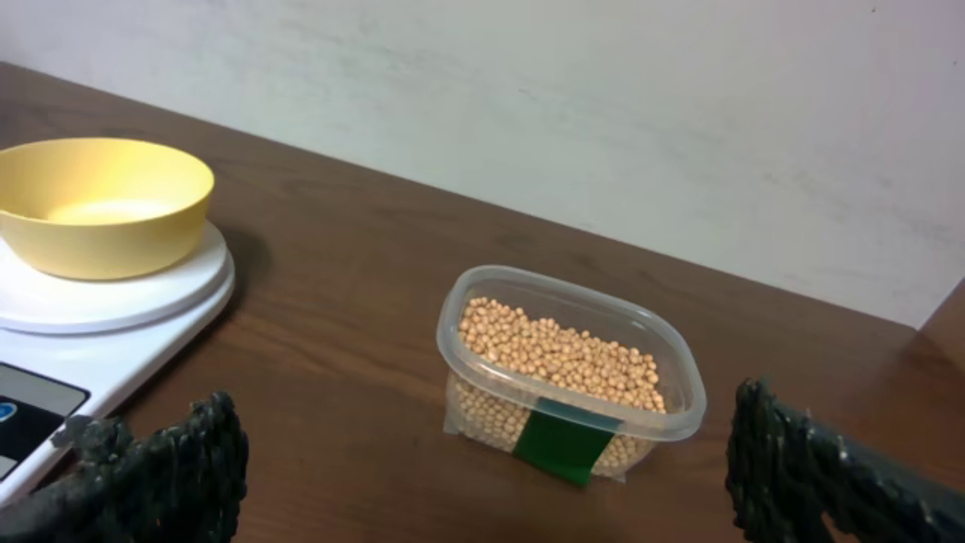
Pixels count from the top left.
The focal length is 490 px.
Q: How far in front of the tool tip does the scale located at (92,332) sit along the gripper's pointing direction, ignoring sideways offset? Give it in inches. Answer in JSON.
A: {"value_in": 6.0}
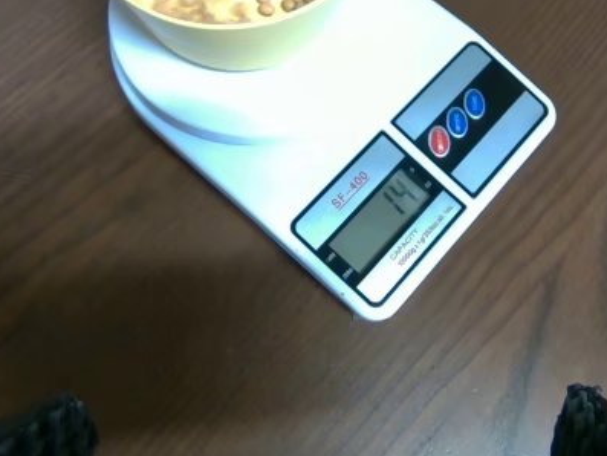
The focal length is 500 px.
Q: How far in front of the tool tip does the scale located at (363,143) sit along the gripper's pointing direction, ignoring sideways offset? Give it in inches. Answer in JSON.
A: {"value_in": 6.5}
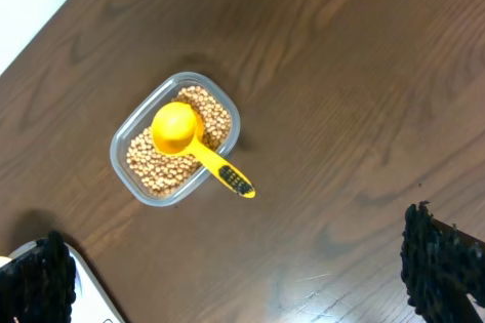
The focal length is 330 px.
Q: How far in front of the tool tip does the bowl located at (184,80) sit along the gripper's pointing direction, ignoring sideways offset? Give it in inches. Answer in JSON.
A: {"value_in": 12.9}
